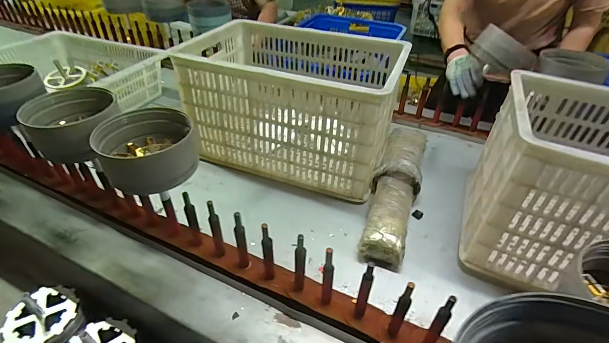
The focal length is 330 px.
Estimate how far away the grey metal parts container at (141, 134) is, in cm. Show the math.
Edge pixels: (89, 145), (200, 145)
Physical size: about 17.1 cm
Size in the image = 200 - 89 = 111 px
Depth = focal length * physical size / size in the image = 330 * 17.1 / 111 = 50.8 cm
